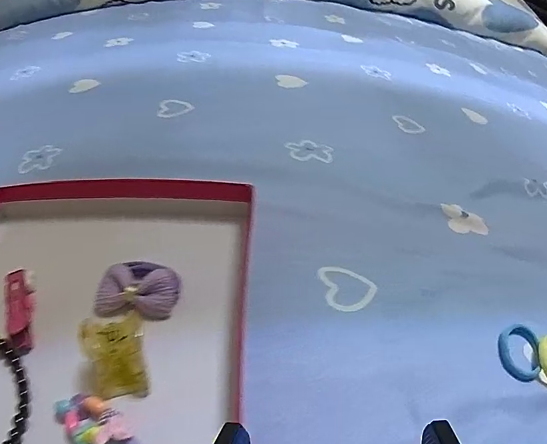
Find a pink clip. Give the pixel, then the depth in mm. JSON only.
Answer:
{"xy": [18, 307], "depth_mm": 210}

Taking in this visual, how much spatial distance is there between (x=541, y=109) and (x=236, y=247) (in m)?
0.640

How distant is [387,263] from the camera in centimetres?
27.5

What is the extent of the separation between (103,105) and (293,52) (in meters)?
0.278

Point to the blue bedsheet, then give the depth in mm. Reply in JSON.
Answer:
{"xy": [329, 170], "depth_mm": 348}

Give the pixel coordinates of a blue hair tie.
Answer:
(519,353)

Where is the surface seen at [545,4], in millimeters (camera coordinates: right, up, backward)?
(1324, 1290, -1630)

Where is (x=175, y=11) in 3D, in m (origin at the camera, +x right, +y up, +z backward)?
(-0.194, 0.409, -0.694)

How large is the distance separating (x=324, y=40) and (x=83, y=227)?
50.6 cm

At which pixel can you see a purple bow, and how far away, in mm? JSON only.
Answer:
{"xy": [137, 289], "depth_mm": 221}

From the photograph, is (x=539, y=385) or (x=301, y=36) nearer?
(x=539, y=385)

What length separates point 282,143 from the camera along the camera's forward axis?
1.217 feet

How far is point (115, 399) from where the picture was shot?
184 millimetres

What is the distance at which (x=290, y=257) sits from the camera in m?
0.270

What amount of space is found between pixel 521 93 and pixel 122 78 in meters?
0.661

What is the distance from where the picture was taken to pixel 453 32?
2.945 feet

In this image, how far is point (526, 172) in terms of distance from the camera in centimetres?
41.5

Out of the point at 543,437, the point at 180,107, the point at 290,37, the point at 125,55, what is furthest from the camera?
the point at 290,37

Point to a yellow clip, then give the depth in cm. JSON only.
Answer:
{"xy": [113, 363], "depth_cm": 18.0}

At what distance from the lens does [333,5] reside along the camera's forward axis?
851 mm

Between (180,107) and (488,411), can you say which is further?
(180,107)

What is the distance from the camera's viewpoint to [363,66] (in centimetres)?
55.7
